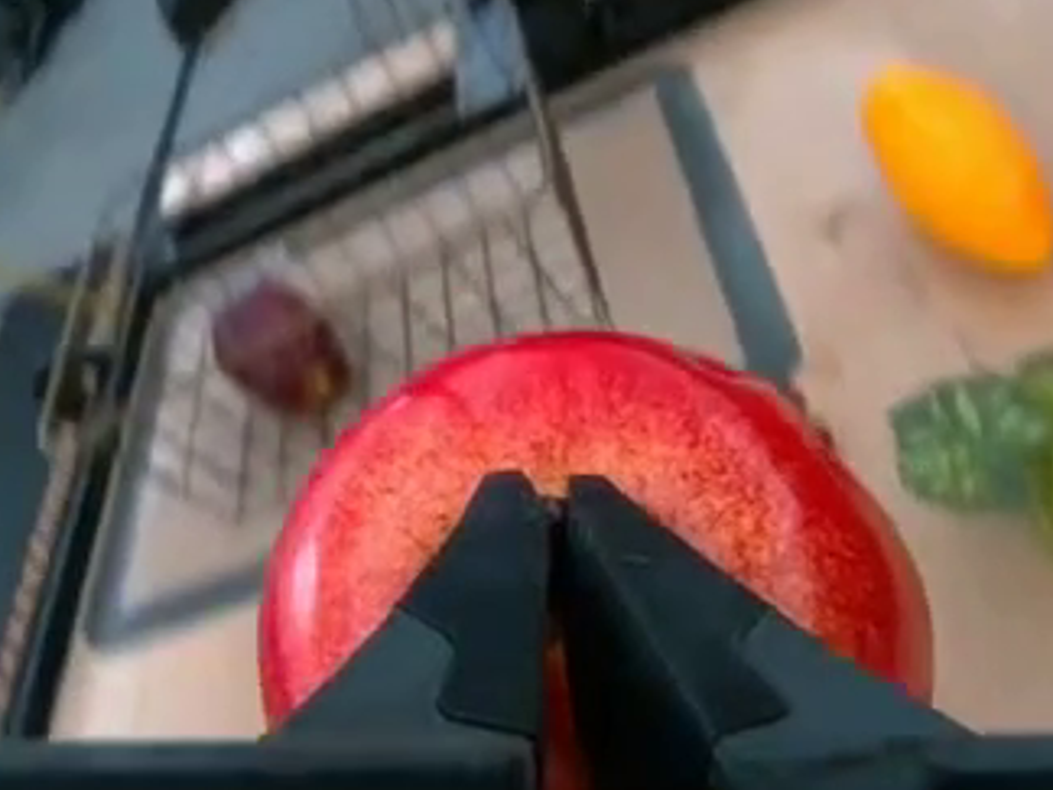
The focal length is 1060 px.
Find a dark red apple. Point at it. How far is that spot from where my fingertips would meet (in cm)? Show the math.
Where the fingertips would meet: at (570, 526), depth ~ 11.0 cm
Dark red apple: at (281, 359), depth ~ 58.4 cm
Ahead = object depth - fingertip depth = 58.4 - 11.0 = 47.4 cm
Right of the fingertips ~ -11.6 cm
Down from the fingertips ~ -0.9 cm
Total distance = sqrt(ahead**2 + right**2 + down**2) = sqrt(47.4**2 + (-11.6)**2 + (-0.9)**2) = 48.8 cm
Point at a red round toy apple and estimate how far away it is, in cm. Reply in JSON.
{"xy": [576, 401], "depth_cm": 11.4}
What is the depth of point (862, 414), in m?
0.429
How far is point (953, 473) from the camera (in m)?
0.342
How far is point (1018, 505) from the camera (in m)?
0.335
